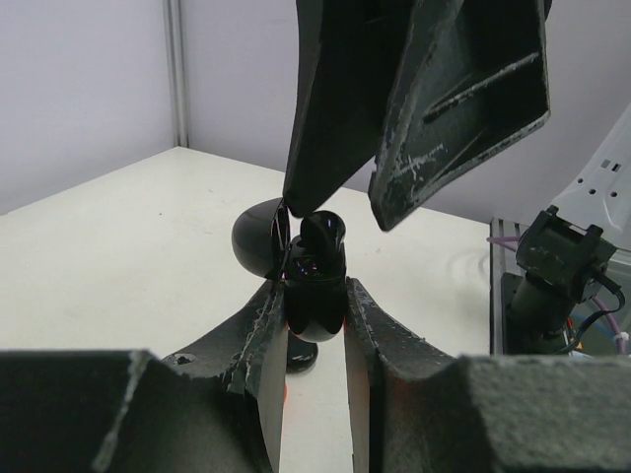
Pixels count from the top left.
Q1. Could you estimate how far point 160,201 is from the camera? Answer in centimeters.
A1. 66.5 cm

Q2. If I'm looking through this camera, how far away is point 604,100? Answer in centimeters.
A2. 61.4 cm

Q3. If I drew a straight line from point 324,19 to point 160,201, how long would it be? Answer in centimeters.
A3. 58.7 cm

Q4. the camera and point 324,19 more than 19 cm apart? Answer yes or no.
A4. no

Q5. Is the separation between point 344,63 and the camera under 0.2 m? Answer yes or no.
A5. yes

